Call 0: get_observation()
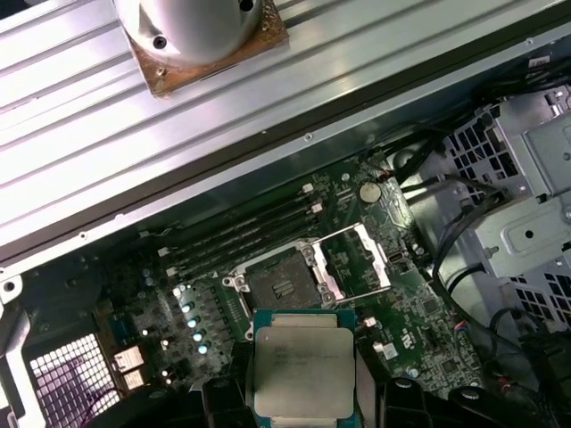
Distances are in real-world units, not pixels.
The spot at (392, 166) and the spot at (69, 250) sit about 29 cm from each other.
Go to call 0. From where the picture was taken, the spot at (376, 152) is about 35 cm away.
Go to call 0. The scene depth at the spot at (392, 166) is 36 cm.
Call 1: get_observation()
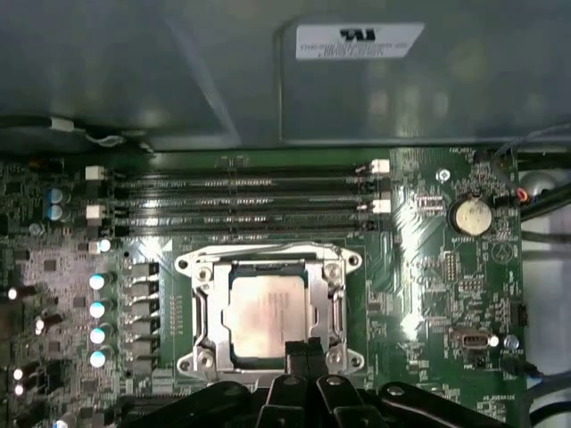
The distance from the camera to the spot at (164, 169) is 20 cm.
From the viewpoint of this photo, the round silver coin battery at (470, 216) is 19 cm away.
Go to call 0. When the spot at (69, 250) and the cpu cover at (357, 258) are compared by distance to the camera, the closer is the spot at (69, 250).
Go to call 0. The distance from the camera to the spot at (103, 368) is 30 cm.
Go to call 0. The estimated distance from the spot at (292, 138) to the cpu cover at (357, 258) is 18 cm.
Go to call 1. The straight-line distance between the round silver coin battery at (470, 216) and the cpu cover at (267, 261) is 11 cm.
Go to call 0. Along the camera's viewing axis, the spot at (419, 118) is 32 cm out.
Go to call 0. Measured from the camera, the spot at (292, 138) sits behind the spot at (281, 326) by 4 cm.
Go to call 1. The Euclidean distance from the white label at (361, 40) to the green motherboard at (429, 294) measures 15 cm.
